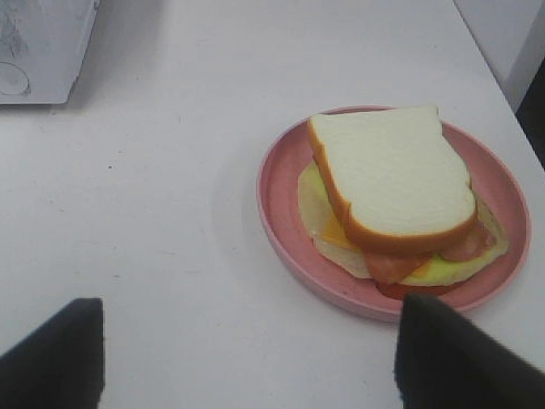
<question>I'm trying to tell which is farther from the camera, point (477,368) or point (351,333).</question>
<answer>Point (351,333)</answer>
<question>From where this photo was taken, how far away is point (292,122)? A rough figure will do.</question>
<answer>Roughly 53 centimetres</answer>
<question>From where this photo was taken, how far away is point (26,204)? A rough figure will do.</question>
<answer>Roughly 44 centimetres</answer>
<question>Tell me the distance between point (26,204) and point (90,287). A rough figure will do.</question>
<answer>Roughly 10 centimetres</answer>
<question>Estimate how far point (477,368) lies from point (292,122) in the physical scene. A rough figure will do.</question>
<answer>Roughly 45 centimetres</answer>
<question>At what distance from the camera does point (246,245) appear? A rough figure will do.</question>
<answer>Roughly 43 centimetres</answer>
